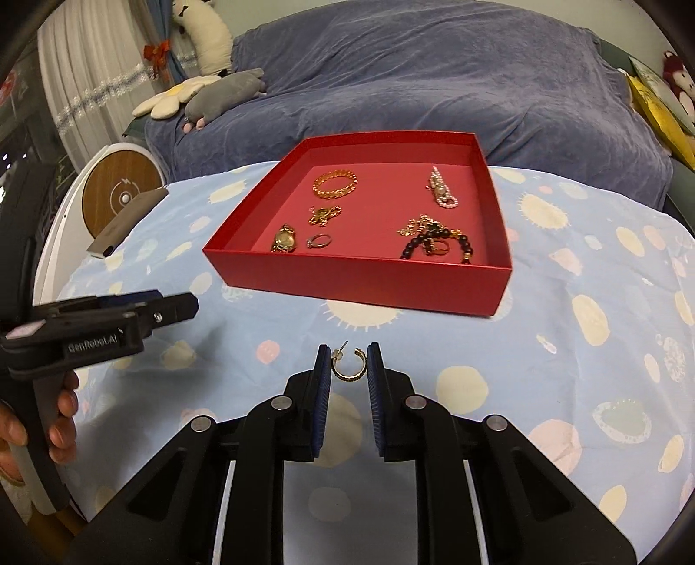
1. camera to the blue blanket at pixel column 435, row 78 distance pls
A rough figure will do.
75 centimeters
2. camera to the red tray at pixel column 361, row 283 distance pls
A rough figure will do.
18 centimeters
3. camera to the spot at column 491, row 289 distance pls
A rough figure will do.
15 centimeters
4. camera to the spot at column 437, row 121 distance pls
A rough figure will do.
63 centimeters
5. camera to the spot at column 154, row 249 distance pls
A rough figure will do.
32 centimeters
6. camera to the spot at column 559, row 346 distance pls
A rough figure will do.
15 centimeters
